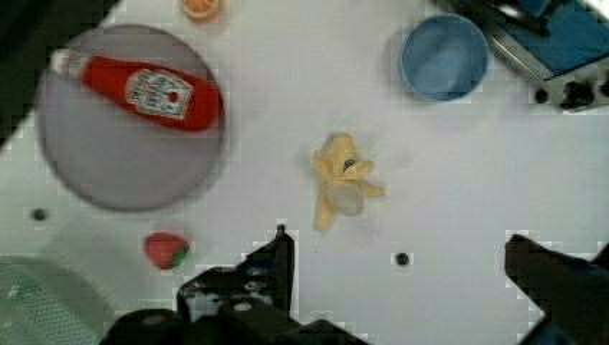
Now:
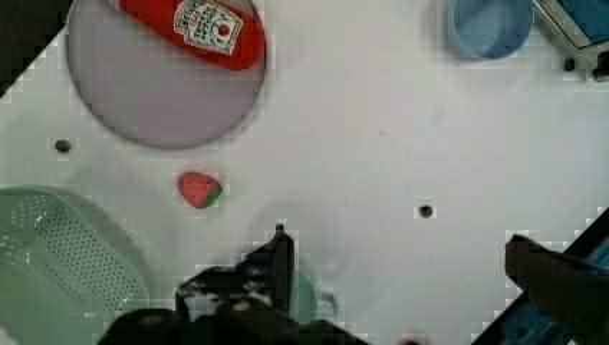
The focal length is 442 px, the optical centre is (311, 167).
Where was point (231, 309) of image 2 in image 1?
on the gripper
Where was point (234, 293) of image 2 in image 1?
on the gripper
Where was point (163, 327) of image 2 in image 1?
on the gripper
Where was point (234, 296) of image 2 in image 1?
on the gripper
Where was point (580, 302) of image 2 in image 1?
on the gripper
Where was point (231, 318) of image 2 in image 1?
on the gripper
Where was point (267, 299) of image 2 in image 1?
on the gripper
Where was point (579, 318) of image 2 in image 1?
on the gripper
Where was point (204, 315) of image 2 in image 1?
on the gripper
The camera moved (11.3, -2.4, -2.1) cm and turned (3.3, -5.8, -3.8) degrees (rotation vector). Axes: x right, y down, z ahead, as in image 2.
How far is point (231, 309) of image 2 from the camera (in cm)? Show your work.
Same point in image 1: it moves with the camera, so can't triangulate
Estimated depth ≈ 10.1 cm
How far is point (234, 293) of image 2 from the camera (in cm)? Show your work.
Same point in image 1: it moves with the camera, so can't triangulate
Estimated depth ≈ 10.9 cm
